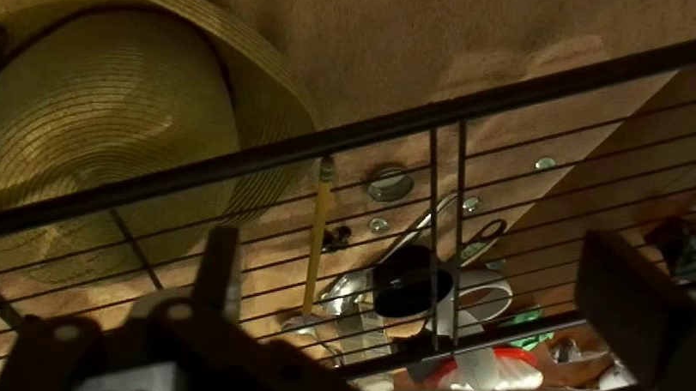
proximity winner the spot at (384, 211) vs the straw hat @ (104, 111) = straw hat @ (104, 111)
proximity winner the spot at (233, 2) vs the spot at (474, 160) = spot at (233, 2)
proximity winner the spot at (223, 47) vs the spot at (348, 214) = spot at (223, 47)
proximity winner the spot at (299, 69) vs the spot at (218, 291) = spot at (218, 291)
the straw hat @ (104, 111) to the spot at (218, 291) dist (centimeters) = 24.7
